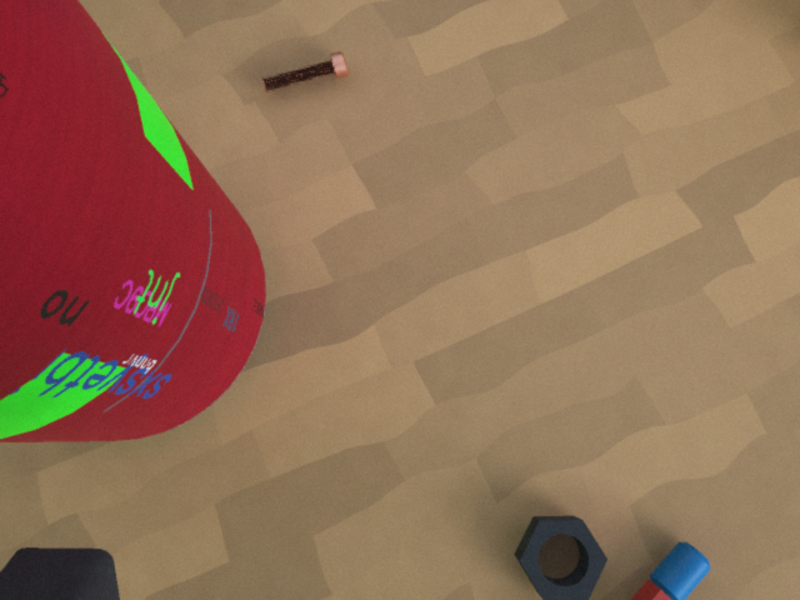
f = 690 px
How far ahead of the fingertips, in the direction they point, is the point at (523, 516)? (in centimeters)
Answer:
Around 6.1 cm to go.
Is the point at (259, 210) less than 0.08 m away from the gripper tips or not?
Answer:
No
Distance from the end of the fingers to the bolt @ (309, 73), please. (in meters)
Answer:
The gap is 0.131 m.
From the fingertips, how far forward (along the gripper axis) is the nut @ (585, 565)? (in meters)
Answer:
Roughly 0.051 m ahead of the tips.
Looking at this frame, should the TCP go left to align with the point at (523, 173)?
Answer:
No
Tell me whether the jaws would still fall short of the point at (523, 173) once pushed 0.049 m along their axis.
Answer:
Yes
